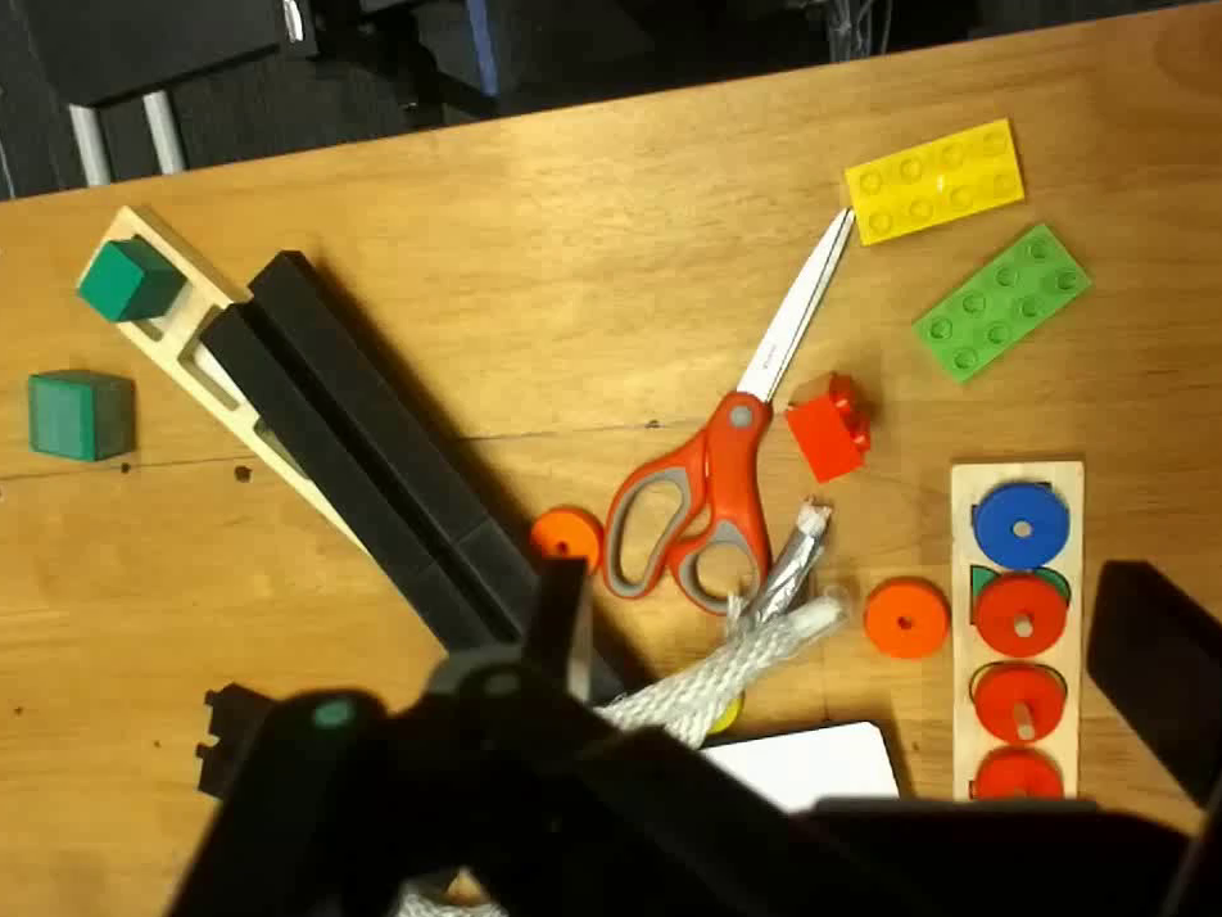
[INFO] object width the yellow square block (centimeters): 3.2
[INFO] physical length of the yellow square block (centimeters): 6.5
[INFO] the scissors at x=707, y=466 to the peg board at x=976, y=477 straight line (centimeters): 11.6
